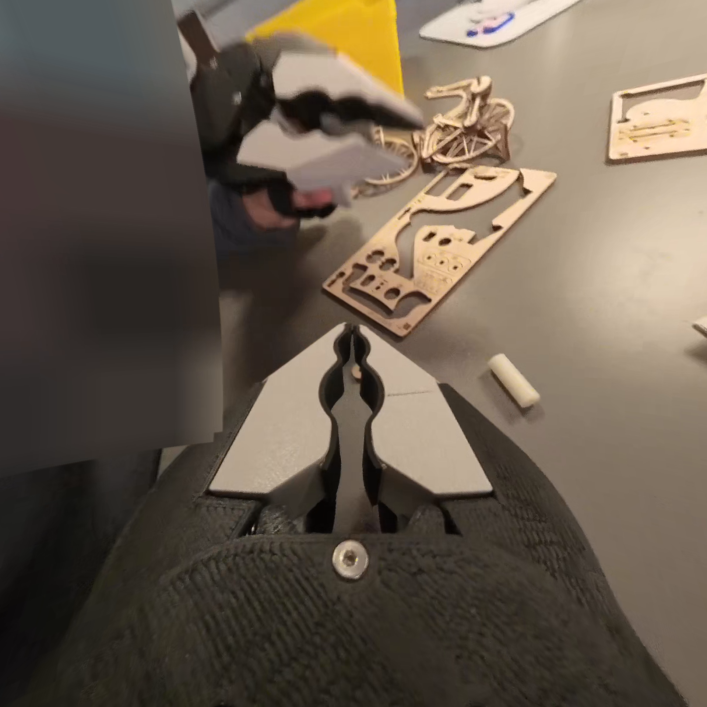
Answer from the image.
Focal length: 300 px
The range from the camera to the spot at pixel (322, 559) is 50mm.
The distance from the camera to the white stick at pixel (514, 380) is 143mm.
The distance between the lens and the spot at pixel (561, 241) is 184mm.
